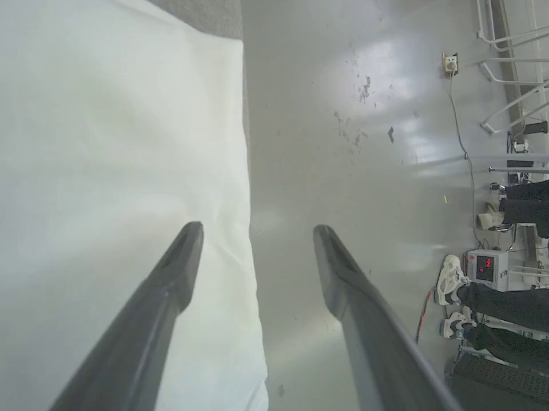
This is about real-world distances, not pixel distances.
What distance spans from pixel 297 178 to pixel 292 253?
0.169 m

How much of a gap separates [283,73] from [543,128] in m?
3.024

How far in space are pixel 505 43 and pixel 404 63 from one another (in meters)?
1.601

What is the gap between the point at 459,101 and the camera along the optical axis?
154.2 cm

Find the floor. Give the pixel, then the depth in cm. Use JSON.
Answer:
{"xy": [338, 114], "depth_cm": 76.5}

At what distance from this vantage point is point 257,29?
0.570 metres

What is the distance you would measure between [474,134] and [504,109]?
913 millimetres

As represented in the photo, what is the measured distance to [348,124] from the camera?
797 mm

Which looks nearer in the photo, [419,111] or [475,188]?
[419,111]

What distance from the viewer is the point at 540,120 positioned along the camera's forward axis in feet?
8.367

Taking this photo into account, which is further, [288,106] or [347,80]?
[347,80]

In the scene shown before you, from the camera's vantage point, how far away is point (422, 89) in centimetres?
119.1

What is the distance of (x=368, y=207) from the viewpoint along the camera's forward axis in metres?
0.871

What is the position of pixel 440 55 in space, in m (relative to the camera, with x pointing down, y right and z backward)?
(-0.700, 0.767, -1.353)

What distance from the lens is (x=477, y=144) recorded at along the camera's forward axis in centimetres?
178.7

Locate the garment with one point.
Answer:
[52,142]

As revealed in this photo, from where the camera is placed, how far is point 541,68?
7.354 feet

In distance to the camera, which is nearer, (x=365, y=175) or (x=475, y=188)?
(x=365, y=175)

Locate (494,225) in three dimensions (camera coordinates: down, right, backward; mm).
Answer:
(135, 1499, -2027)
